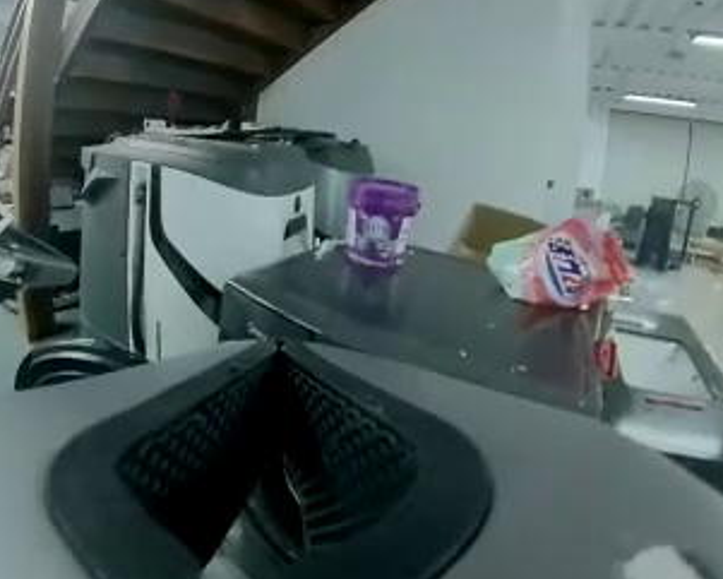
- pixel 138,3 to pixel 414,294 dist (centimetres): 147.4
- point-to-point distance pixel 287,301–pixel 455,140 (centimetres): 143.8
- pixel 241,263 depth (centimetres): 87.3
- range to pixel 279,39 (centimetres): 152.6
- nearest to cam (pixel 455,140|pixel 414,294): pixel 414,294
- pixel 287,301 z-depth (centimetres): 60.1
